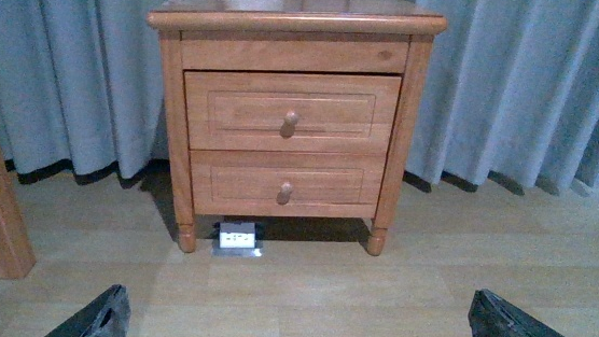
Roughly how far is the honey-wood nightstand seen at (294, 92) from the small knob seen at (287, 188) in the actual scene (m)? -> About 0.183 meters apart.
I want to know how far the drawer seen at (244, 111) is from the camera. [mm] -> It's roughly 750 millimeters from the lens.
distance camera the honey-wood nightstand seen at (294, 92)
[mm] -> I'd estimate 733 millimeters.
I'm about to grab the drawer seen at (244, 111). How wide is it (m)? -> Looks like 0.133 meters.
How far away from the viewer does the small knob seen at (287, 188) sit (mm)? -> Looks like 822 millimeters.
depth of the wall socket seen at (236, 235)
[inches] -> It's about 36.9 inches away.
